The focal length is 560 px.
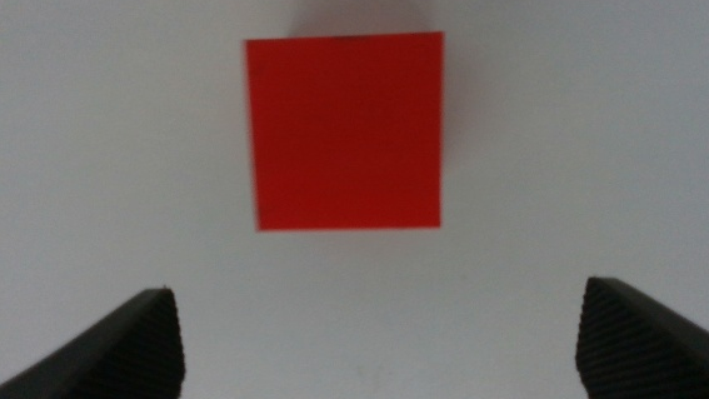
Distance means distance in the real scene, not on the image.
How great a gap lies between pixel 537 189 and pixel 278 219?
0.098 m

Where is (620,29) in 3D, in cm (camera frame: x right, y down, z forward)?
(8.7, -5.6, 18.6)

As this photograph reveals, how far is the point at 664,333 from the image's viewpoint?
98 mm

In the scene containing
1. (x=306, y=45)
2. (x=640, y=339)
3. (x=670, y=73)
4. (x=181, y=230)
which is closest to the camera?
(x=640, y=339)

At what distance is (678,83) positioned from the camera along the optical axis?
186 mm

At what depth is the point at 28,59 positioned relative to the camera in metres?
0.196

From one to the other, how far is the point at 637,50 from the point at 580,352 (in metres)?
0.110

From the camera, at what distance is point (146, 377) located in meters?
0.098

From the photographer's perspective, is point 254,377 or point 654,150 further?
point 254,377

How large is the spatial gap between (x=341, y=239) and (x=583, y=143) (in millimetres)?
91

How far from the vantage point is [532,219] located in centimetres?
20.1

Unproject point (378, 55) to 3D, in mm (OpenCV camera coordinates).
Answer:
(6, -35, 137)

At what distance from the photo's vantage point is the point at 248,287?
0.213 meters

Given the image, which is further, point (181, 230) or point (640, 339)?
point (181, 230)

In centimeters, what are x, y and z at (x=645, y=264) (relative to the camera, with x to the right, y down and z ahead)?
(10.4, 2.3, 20.4)

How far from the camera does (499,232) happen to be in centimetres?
20.4

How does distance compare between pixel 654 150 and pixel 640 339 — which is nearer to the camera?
pixel 640 339

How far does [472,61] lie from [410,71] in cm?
6.0

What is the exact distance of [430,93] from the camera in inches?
5.48

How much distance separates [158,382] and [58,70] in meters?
0.139

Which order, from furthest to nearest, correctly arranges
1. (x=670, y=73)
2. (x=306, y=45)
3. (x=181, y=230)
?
1. (x=181, y=230)
2. (x=670, y=73)
3. (x=306, y=45)

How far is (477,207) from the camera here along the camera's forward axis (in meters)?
0.202

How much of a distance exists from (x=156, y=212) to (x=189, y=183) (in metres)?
0.017
